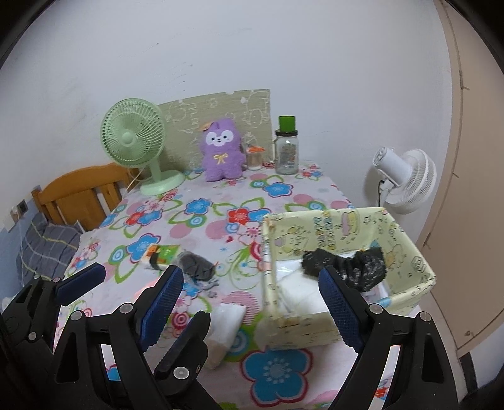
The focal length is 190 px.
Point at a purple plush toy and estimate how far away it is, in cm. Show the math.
Location: (224, 150)
Opposite edges: (202, 152), (241, 147)
Span in pixels = √((241 - 202)² + (152 - 147)²) = 39 px
True span ≈ 12.7 cm
Distance = focal length × true span / span in pixels = 190 × 12.7 / 39 = 61.9 cm
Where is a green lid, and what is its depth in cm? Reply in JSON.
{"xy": [287, 124], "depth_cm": 52.3}
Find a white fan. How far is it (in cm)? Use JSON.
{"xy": [406, 173], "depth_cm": 54.6}
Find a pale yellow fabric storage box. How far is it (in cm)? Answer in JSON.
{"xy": [406, 252], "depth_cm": 18.6}
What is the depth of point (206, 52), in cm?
47.8
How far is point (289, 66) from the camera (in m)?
0.519
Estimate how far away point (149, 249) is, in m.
0.325
